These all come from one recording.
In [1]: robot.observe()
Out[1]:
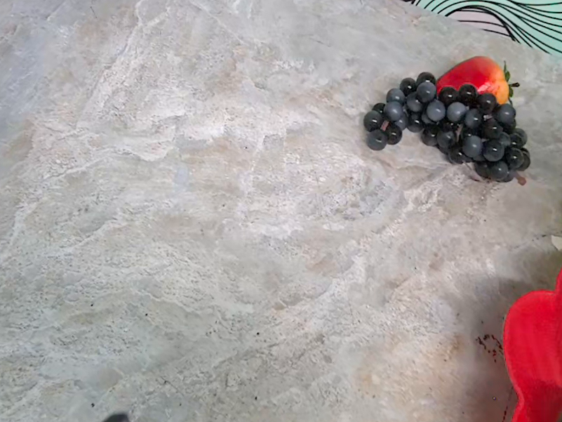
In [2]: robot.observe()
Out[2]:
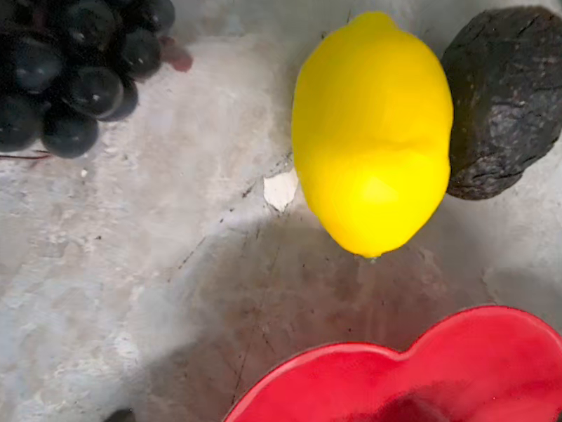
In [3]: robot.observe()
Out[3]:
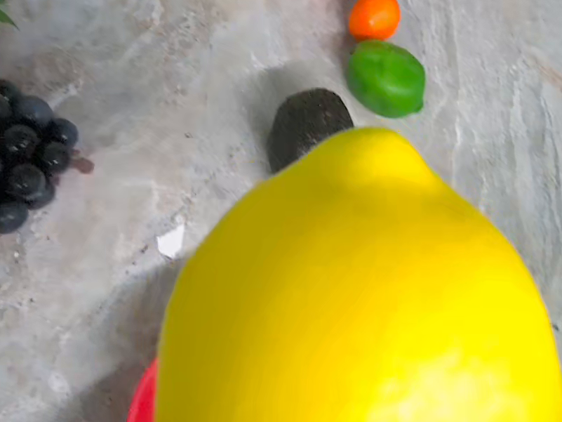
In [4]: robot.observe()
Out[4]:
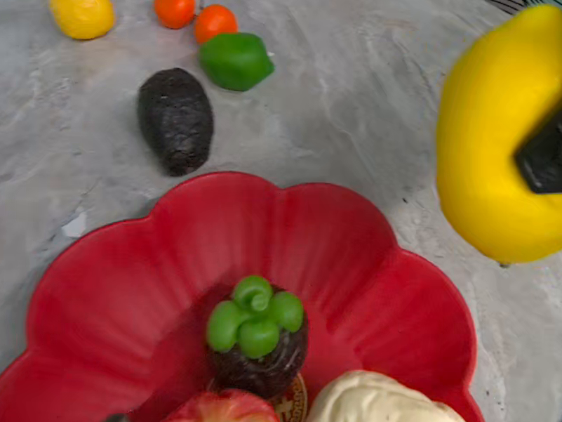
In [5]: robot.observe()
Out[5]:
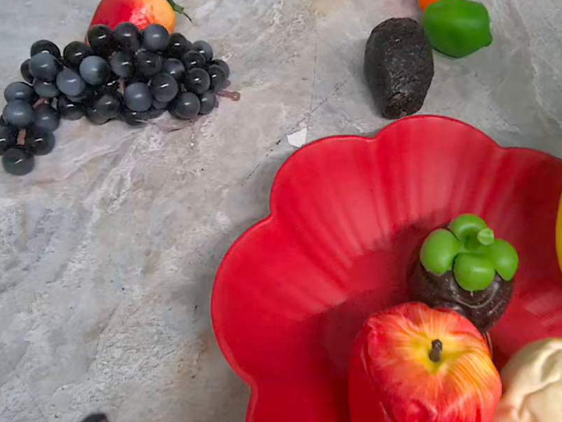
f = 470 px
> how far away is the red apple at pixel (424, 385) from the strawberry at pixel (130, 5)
33.8 centimetres
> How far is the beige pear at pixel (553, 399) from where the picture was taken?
20.0 centimetres
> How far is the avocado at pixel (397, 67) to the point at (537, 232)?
15.3 centimetres
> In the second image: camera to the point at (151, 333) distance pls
21.2 centimetres
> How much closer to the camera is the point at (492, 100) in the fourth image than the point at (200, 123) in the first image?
26.4 centimetres
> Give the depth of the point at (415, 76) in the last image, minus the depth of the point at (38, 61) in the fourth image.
-10.8 centimetres
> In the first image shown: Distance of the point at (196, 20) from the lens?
47.9 centimetres
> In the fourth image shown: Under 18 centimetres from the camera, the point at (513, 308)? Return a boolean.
False
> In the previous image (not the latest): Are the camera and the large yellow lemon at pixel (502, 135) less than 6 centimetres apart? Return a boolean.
False
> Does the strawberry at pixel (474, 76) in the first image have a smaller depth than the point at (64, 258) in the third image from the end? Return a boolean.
False
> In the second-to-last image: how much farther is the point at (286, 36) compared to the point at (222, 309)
24.5 centimetres
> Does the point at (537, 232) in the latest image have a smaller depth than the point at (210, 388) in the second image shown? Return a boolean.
False
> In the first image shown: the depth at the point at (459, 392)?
32.4 centimetres
